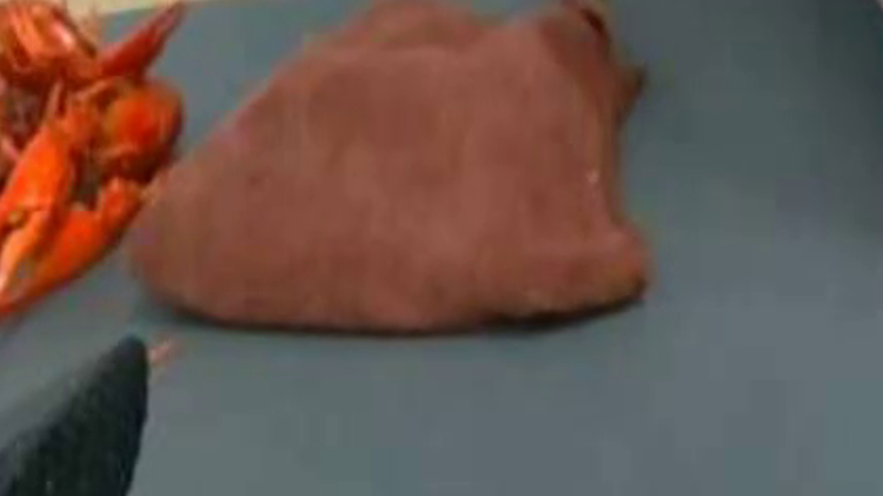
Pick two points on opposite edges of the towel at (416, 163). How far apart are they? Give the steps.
Real size ≈ 15.4 cm
Edges: (156, 183), (620, 149)
Apparent size = √((620 - 156)² + (183 - 149)²) = 465 px
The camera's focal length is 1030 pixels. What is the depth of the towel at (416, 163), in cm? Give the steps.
Depth = focal length · real size / apparent size = 1030 · 15.4 / 465 = 34.1 cm
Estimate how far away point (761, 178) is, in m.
0.33
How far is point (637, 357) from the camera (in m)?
0.27
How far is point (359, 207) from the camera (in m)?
0.32
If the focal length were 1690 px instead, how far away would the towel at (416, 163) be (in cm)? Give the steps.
Depth = focal length · real size / apparent size = 1690 · 15.4 / 465 = 56.0 cm
